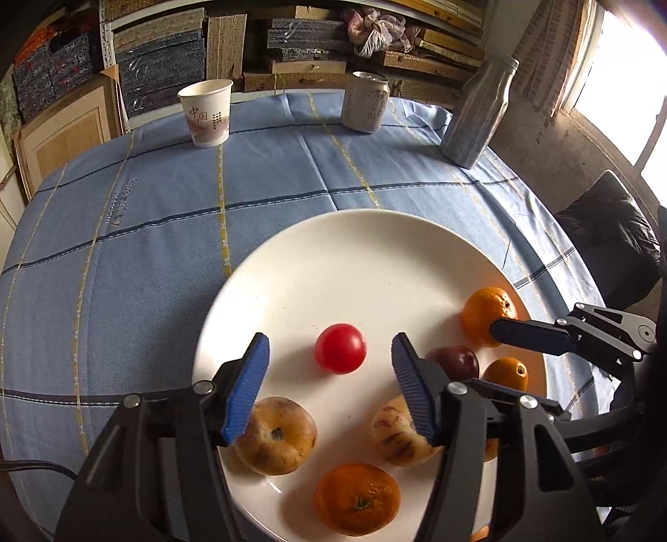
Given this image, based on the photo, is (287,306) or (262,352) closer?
(262,352)

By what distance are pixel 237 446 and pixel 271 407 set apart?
0.028m

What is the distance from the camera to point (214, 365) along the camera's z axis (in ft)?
0.404

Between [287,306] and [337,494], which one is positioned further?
[287,306]

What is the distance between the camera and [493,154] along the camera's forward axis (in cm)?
38.2

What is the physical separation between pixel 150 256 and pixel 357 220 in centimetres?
18.5

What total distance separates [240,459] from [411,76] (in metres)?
1.464

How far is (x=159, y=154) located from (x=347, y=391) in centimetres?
36.9

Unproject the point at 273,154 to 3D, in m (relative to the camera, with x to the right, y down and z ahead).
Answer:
(-0.069, -0.149, 0.287)

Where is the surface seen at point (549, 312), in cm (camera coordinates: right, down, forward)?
(26.2, 4.4, 22.0)

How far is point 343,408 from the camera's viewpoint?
146 mm

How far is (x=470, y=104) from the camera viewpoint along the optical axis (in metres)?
0.272

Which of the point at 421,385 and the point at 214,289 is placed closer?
the point at 421,385

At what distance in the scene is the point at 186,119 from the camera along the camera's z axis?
24.8cm

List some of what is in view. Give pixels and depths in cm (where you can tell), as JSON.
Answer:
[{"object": "white plate", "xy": [334, 250], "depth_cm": 19.4}, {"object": "bottle", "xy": [480, 112], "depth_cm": 27.3}, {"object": "red tomato", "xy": [341, 348], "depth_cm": 13.9}, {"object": "can", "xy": [365, 103], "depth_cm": 30.3}, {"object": "tablecloth", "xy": [167, 217], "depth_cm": 21.5}, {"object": "tangerine", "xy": [356, 498]}]

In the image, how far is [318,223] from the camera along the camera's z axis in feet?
0.605

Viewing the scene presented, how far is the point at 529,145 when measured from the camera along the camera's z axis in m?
0.970

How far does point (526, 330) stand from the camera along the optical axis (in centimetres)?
11.9
